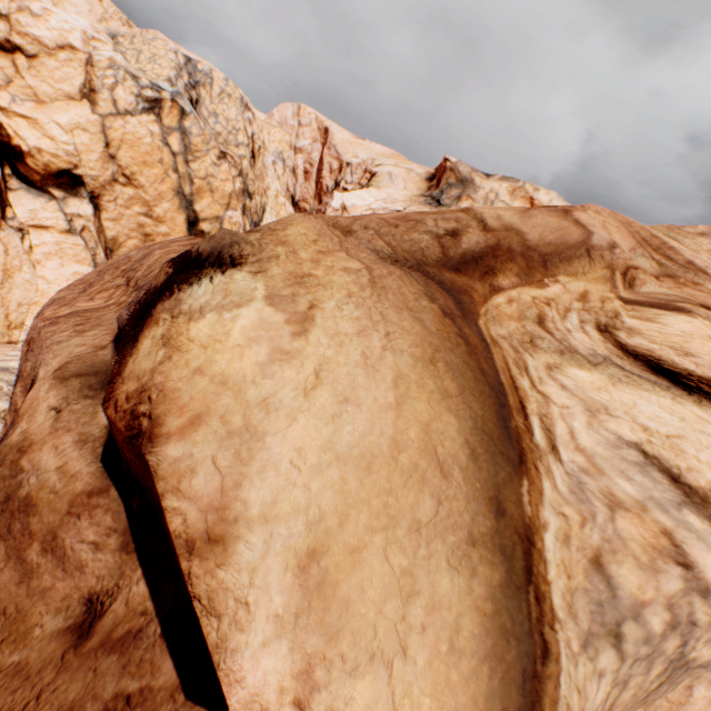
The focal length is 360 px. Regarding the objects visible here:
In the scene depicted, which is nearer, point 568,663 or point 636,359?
point 568,663

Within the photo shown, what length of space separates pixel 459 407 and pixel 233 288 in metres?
1.91

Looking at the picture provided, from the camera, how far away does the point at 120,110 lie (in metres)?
22.6

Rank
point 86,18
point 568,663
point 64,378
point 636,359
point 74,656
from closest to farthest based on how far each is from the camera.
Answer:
point 568,663 < point 74,656 < point 636,359 < point 64,378 < point 86,18

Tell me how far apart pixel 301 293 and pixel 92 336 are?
5425mm

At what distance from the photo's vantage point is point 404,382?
8.50ft

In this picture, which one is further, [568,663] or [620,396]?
[620,396]

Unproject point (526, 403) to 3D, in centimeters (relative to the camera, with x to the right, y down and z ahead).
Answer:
(153, 43, 318)

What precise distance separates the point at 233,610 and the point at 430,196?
4065cm

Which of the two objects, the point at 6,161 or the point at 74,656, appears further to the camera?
the point at 6,161

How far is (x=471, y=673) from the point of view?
5.43 ft

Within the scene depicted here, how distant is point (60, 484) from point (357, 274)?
4187mm

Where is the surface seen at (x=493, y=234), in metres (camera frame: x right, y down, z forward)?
(2.11, -1.84, 5.41)

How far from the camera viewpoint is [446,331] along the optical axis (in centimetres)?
336

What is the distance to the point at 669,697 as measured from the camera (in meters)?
2.86

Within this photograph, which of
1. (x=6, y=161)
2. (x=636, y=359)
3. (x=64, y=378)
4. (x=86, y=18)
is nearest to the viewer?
(x=636, y=359)

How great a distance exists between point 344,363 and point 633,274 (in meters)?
6.14

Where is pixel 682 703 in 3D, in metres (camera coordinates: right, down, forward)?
(2.64, 2.81, 2.86)

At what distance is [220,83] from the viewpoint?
28719mm

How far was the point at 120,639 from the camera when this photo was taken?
3281mm

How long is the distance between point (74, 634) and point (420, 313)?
456 centimetres

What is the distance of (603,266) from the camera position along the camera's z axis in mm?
5797

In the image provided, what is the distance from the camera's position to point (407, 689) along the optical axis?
156 cm
